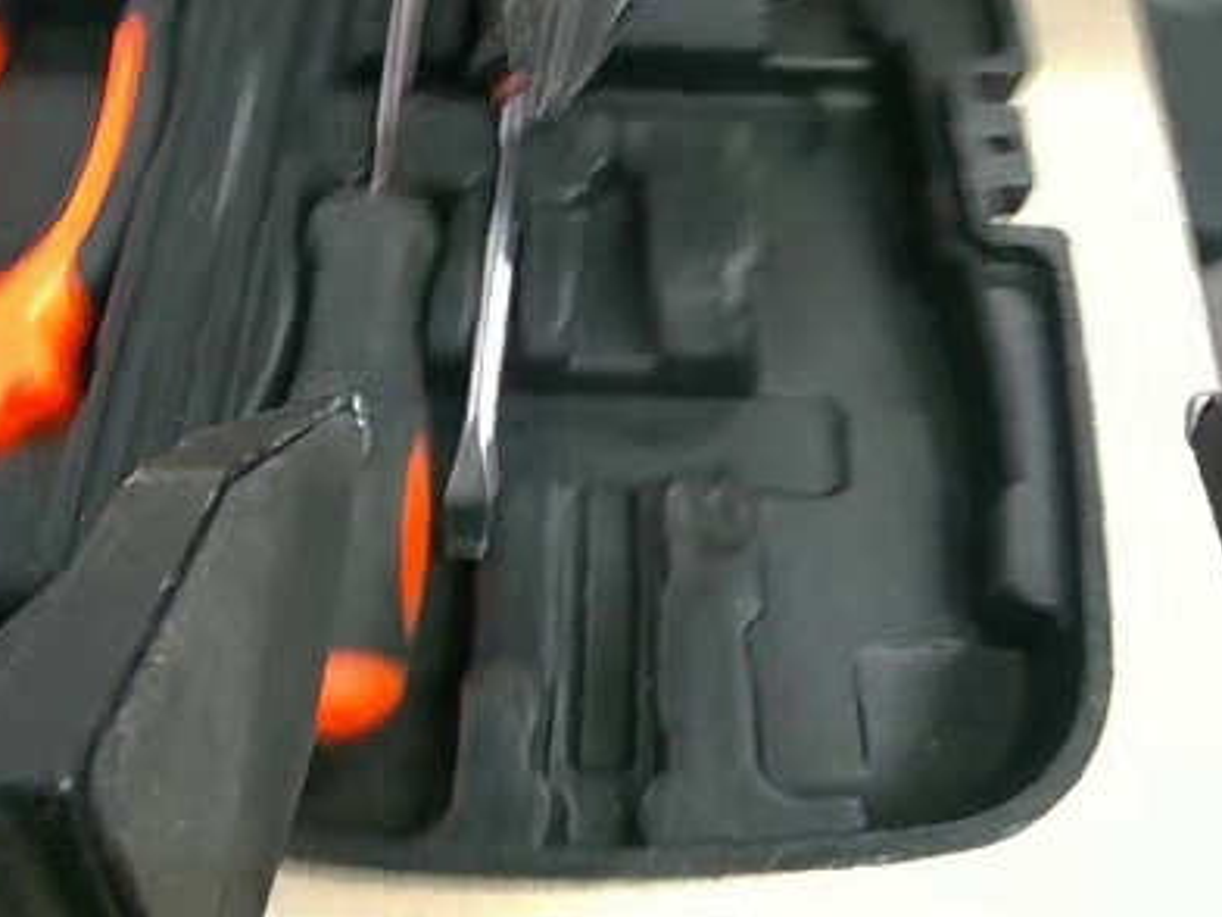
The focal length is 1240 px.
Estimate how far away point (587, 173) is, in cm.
21.8
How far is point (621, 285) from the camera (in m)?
0.211
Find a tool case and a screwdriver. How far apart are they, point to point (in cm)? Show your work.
Tool case: pixel (784, 612), depth ≈ 18.8 cm
Screwdriver: pixel (366, 232), depth ≈ 20.5 cm
Difference in the image plane ≈ 9.1 cm
Depth difference = 20.5 − 18.8 = 1.7 cm
Total distance = √(difference in the image plane² + depth difference²) = √(9.1² + 1.7²) = 9.3 cm
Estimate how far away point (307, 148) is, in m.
0.214
